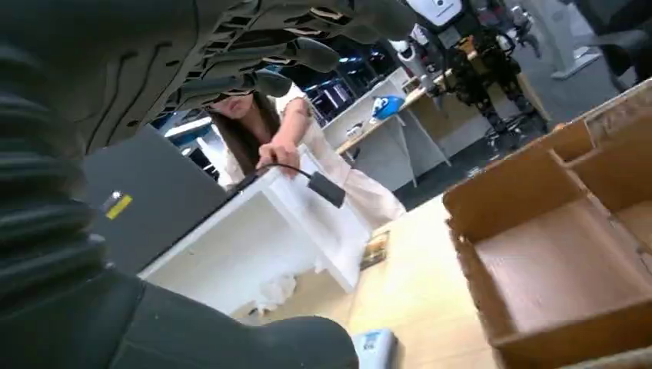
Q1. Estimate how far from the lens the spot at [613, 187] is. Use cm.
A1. 23.3

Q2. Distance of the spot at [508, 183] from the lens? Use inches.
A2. 10.8

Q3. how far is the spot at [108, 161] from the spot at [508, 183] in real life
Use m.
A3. 0.545

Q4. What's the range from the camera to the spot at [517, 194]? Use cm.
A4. 27.8

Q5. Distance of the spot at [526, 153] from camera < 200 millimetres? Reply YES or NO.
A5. NO

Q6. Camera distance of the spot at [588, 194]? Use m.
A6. 0.219

